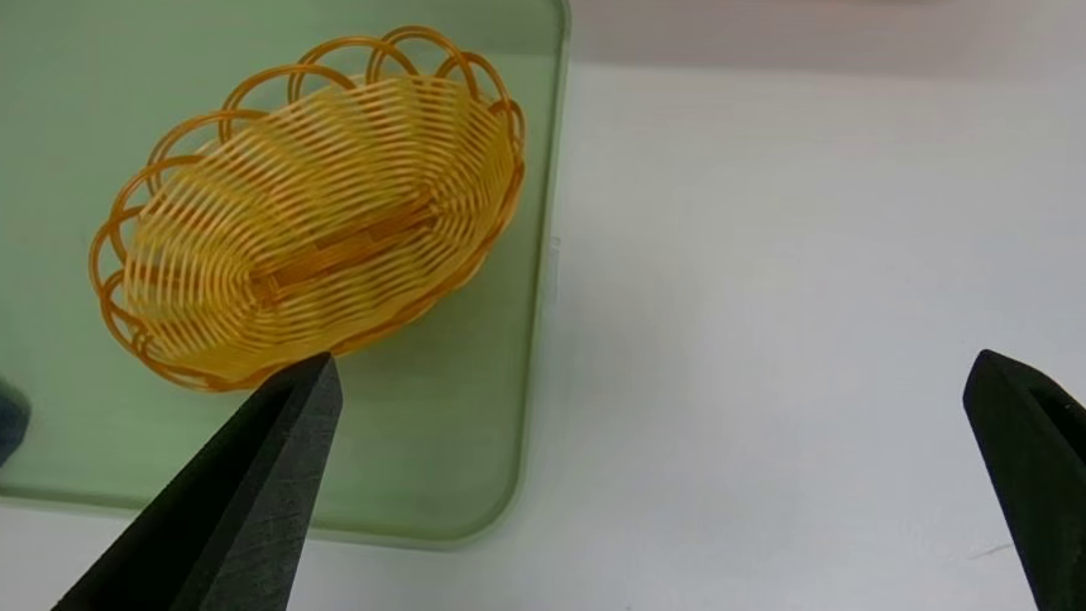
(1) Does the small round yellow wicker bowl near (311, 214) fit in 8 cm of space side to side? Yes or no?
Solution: No.
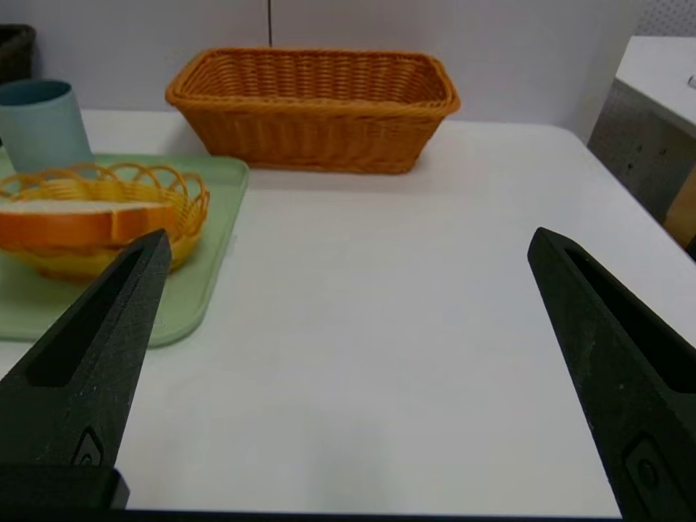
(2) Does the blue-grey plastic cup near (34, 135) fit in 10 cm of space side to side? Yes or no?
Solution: Yes.
